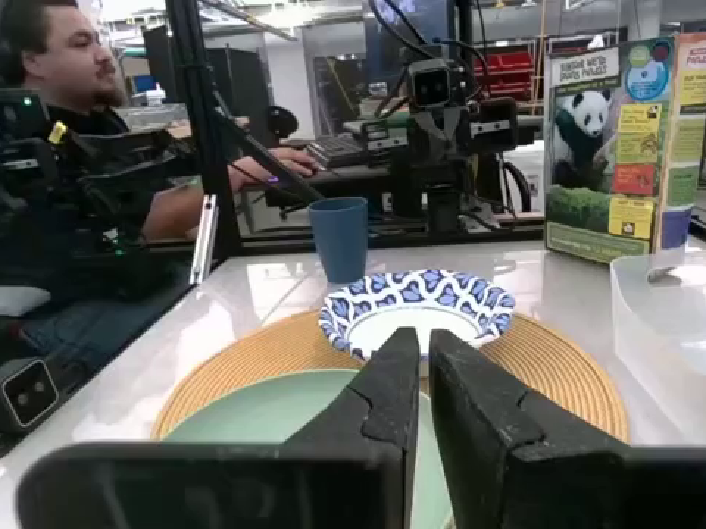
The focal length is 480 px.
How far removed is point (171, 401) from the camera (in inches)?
16.16

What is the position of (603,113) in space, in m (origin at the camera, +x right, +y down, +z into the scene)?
(0.270, -0.162, 0.498)

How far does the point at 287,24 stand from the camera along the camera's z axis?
4068 millimetres

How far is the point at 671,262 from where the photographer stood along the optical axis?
447 millimetres

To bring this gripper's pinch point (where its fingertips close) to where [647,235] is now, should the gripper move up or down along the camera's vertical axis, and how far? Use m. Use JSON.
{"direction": "up", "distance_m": 0.050}

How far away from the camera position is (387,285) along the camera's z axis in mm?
514

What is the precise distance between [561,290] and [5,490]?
1.751ft

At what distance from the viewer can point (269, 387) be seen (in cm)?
36.4

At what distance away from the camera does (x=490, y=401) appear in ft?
0.226

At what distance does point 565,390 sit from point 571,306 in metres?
0.161

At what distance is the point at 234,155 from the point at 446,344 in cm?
78.6

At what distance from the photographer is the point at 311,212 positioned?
2.007 ft

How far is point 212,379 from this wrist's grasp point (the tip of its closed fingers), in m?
0.369

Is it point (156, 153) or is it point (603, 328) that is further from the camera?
point (156, 153)

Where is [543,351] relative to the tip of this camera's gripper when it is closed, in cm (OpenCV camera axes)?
(15.3, 5.9, 30.7)

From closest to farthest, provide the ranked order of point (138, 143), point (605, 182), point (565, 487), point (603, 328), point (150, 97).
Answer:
point (565, 487) → point (603, 328) → point (605, 182) → point (138, 143) → point (150, 97)

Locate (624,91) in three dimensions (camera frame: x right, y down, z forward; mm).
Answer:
(280, -178, 476)

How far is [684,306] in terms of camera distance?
45.2 centimetres

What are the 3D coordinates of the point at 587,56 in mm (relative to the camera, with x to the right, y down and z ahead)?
(249, -220, 491)

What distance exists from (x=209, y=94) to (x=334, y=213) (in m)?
0.299

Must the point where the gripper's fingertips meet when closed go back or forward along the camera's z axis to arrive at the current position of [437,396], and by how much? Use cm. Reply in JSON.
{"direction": "back", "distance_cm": 2.0}

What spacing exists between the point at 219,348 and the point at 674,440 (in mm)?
403

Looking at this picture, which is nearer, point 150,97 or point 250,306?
point 250,306

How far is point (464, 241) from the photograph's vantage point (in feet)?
2.423

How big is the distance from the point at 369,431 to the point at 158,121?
2.675 metres

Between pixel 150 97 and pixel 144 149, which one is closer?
pixel 144 149

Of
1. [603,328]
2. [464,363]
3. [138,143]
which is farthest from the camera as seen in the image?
[138,143]
